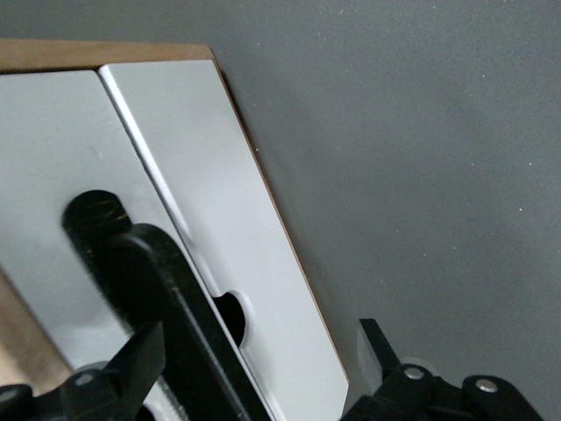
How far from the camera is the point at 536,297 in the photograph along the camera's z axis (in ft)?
0.83

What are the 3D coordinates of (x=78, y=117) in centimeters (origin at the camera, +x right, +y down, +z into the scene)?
(-9.3, -4.4, 15.2)

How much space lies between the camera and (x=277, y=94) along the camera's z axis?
25.8 cm

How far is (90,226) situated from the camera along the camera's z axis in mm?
147

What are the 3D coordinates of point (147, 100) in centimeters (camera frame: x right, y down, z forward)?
(-7.5, -6.3, 18.8)

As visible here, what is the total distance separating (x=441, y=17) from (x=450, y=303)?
8.34 inches

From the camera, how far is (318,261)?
30.7 centimetres

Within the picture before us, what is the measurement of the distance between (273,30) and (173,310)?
0.20 metres

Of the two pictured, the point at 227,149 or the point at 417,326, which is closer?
the point at 227,149

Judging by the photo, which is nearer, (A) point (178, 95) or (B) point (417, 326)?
(A) point (178, 95)

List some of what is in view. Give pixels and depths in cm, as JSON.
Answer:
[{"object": "black handle", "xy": [158, 289], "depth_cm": 14.9}]

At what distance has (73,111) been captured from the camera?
0.494 feet

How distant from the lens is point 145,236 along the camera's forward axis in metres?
0.15

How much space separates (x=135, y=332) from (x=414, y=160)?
20.6cm

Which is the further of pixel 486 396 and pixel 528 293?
pixel 528 293

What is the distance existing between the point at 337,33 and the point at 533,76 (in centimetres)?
12.2

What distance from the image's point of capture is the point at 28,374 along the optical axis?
0.384ft

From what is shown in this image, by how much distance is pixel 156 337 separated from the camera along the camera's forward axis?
142 millimetres
